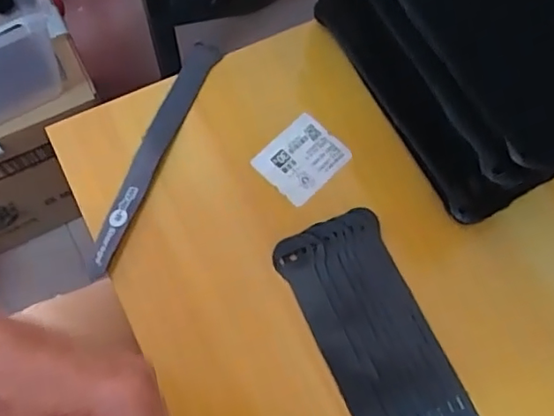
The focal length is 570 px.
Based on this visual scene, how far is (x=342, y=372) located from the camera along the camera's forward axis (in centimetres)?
35.9

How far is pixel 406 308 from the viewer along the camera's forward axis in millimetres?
368

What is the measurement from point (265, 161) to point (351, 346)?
0.459 feet

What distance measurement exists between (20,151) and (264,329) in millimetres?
446

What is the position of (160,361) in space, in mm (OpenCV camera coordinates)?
(-75, 100, 366)

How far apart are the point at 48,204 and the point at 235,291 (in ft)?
1.823

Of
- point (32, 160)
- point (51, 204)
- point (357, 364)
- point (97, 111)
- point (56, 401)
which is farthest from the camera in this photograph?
point (51, 204)

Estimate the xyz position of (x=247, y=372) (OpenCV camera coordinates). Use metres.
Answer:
(-0.019, 0.106, 0.365)

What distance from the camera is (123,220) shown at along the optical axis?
14.90 inches

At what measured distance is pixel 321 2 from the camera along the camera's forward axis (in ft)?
1.360

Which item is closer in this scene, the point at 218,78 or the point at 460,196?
the point at 460,196

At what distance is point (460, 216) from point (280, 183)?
0.406 ft

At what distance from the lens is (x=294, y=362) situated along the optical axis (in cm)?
36.4

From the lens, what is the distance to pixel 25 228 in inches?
33.84

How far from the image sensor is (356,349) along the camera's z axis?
0.361 meters

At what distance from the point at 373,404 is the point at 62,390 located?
0.199 m

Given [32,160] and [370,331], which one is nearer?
[370,331]

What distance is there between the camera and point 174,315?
371 mm

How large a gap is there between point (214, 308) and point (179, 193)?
0.276ft

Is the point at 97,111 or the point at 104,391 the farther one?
the point at 97,111

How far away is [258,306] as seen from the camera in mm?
370

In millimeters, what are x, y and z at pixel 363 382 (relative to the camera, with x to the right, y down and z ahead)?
(55, 110, 356)

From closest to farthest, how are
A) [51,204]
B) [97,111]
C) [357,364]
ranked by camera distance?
[357,364]
[97,111]
[51,204]
